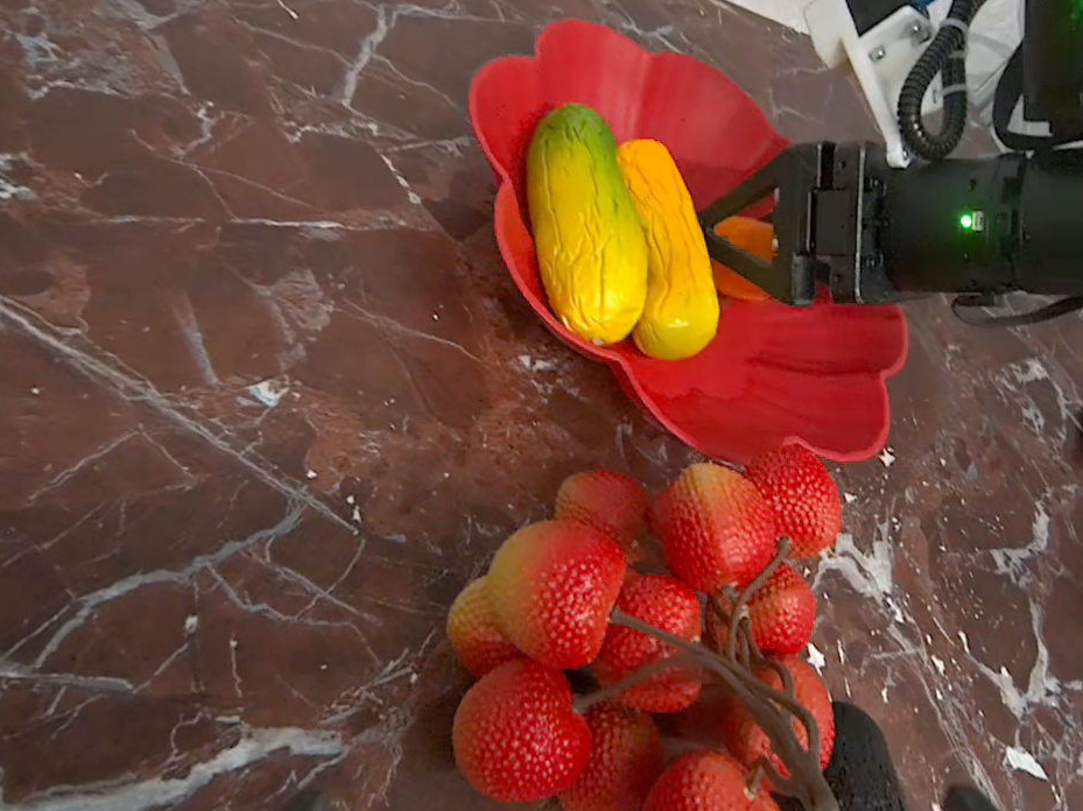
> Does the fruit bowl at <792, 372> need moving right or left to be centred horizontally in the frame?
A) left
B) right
A
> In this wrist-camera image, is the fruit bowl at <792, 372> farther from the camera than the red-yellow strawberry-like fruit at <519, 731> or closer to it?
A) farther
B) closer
A
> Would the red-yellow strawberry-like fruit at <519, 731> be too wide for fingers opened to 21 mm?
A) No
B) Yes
B
